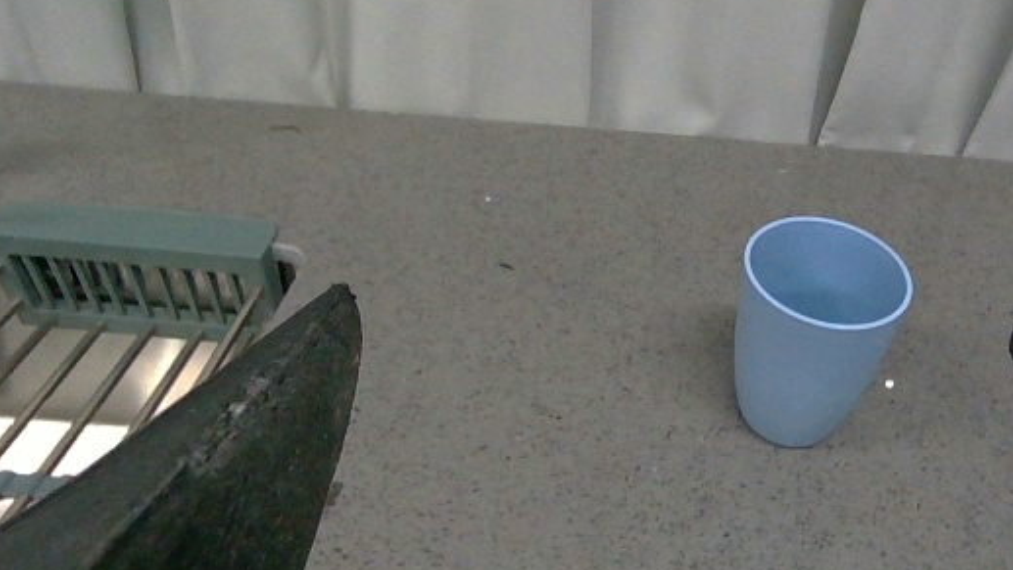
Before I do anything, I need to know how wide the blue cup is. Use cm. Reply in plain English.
A gripper closing on the blue cup needs an opening of about 7.2 cm.
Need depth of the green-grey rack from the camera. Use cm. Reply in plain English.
The green-grey rack has a depth from the camera of 49.5 cm.
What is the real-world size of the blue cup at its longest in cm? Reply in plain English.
The overall length of the blue cup works out to 11.8 cm.
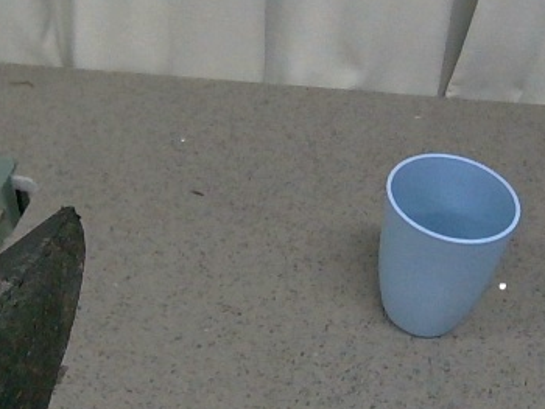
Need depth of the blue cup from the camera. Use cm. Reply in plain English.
The blue cup has a depth from the camera of 34.1 cm.
